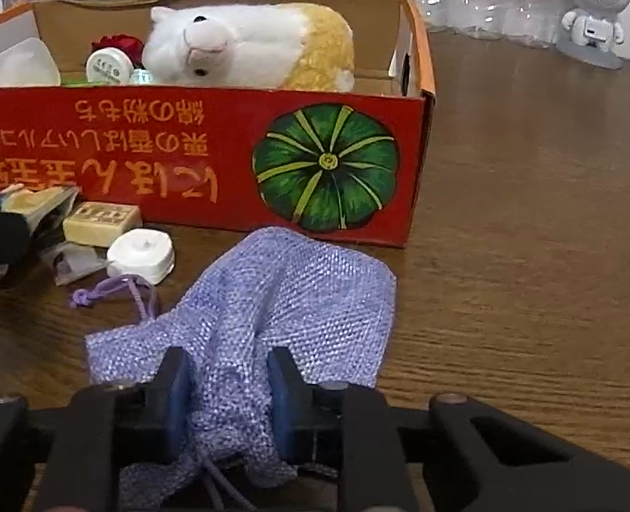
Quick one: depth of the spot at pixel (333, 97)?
Around 19.9 cm.
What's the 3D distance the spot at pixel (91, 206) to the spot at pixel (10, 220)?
Roughly 7.4 cm.
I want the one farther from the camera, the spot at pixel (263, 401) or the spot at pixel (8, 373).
The spot at pixel (8, 373) is farther.
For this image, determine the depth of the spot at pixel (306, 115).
It's about 20.6 cm away.
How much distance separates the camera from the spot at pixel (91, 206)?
24.1 cm, roughly.
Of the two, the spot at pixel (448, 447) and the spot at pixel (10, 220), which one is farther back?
That's the spot at pixel (10, 220).
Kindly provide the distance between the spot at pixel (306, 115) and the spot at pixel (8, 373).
Just about 15.0 cm.
